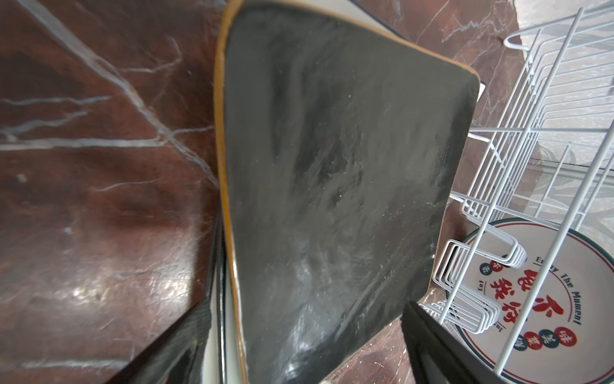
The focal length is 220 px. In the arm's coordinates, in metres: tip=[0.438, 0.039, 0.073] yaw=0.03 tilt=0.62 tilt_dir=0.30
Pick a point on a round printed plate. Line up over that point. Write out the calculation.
Round printed plate: pixel (553, 339)
Where the gripper would land: (274, 278)
Offset right in the picture ≈ 0.316 m
Offset up in the picture ≈ -0.162 m
Picture right, in the arm's axes = (cos(yaw), sin(yaw)) = (cos(0.03), sin(0.03)) = (1.000, 0.030)
Picture up, in the arm's axes = (-sin(yaw), cos(yaw)) = (-0.030, 1.000)
Move = offset right × picture right + offset up × picture up = 0.316 × (1.000, 0.030) + (-0.162) × (-0.030, 1.000) = (0.321, -0.153) m
New position = tip + move = (0.438, 0.039) + (0.321, -0.153) = (0.759, -0.114) m
Length of the move = √(0.321² + (-0.153)²) = 0.356 m
Lined up to begin with (within 0.02 m)? 0.356 ≥ 0.02, so no
